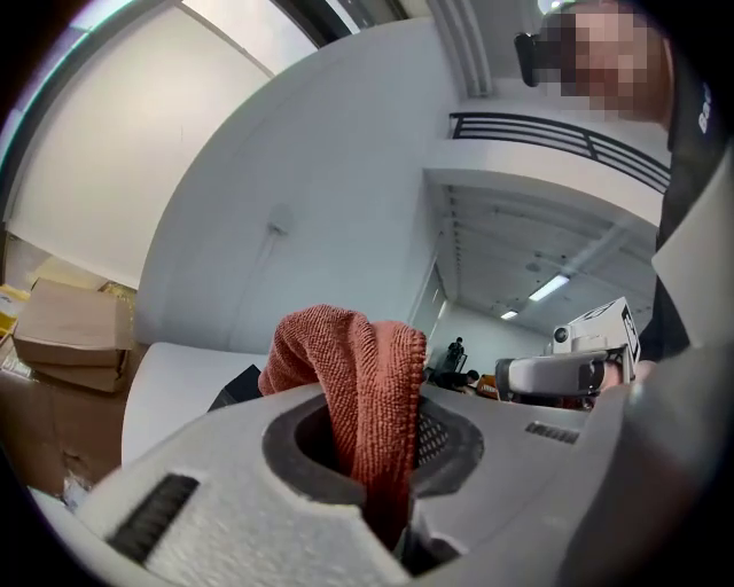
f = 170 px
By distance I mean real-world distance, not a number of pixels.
- How far is the point at 337,239 from the point at 390,380?
- 830 mm
- Between the point at 256,187 and the point at 283,232, what's the distance?
- 189 mm
- Work out how far the point at 360,174 is from the point at 427,154.
- 974 mm
- which one is more distant the point at 452,202 or the point at 390,380
- The point at 452,202
- depth of the point at 427,154
- 1265 mm
